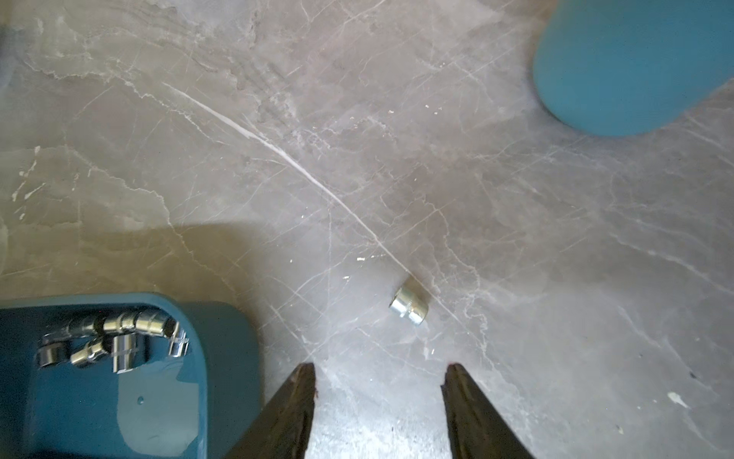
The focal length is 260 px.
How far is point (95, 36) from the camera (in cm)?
29.5
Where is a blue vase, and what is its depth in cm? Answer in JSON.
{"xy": [630, 59], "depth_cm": 13.1}
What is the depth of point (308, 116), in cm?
22.8
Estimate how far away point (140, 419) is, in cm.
21.3
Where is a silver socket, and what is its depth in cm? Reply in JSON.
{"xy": [406, 305], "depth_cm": 17.4}
